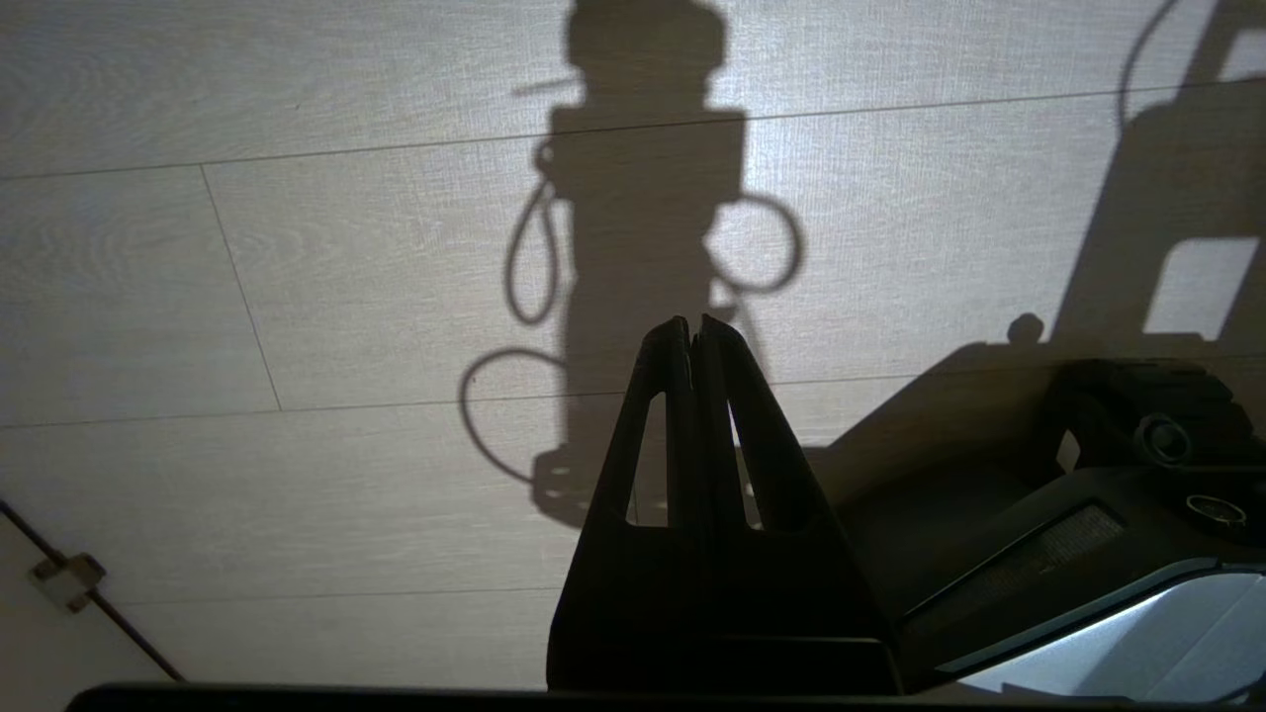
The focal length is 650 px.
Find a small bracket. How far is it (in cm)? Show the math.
Location: (64, 578)
Endpoints: (50, 558), (89, 597)
Apparent span = sqrt((89 - 50)^2 + (597 - 558)^2) = 55 px
Physical span: about 4.9 cm
Depth = focal length * physical span / apparent span = 650 * 4.9 / 55 = 57.9 cm
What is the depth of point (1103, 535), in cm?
29.6
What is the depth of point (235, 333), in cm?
50.3
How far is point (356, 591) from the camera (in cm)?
60.9
